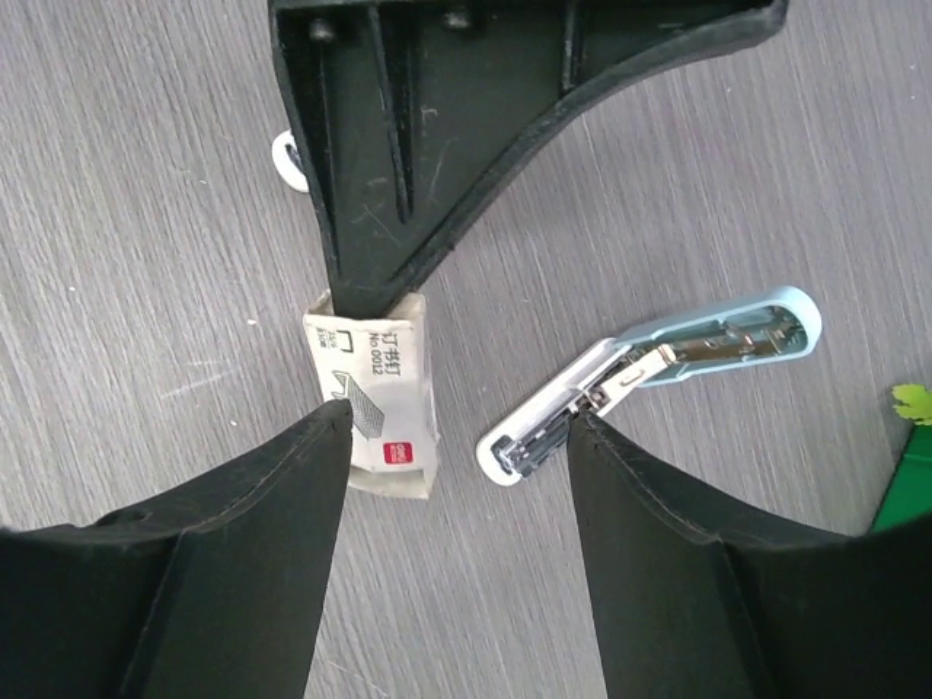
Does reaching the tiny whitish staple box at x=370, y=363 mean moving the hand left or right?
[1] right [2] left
[2] left
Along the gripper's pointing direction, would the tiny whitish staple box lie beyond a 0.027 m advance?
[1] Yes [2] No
[2] No
